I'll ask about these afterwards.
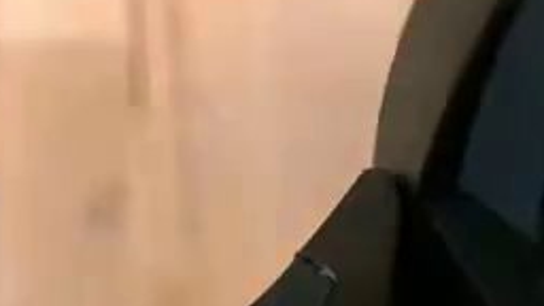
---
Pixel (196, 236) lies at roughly 19.5 centimetres from the camera.
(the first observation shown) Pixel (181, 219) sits 19.6 centimetres from the camera.
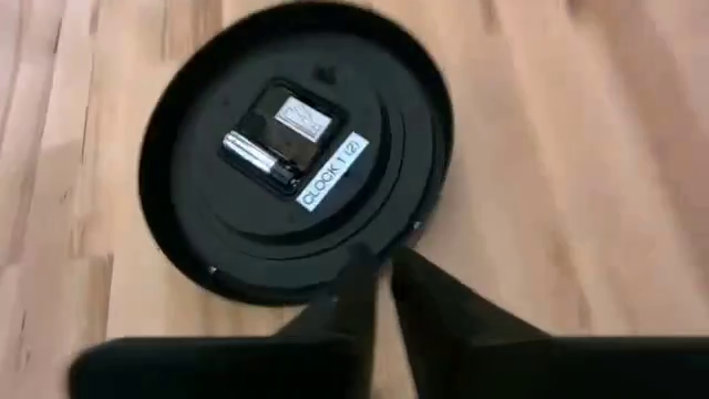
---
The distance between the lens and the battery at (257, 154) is 22.2 centimetres.
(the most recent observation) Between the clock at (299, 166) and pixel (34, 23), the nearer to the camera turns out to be the clock at (299, 166).
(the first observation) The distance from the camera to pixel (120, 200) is 20.0 centimetres.
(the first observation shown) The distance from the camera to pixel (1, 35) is 20.8 centimetres.
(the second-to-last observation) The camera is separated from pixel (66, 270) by 20.3 centimetres.
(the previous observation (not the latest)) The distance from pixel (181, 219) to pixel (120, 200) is 1.9 centimetres.
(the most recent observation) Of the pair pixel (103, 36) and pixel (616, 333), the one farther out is pixel (103, 36).
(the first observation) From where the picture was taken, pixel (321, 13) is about 18.8 centimetres away.
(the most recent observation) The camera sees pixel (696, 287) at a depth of 17.4 centimetres.
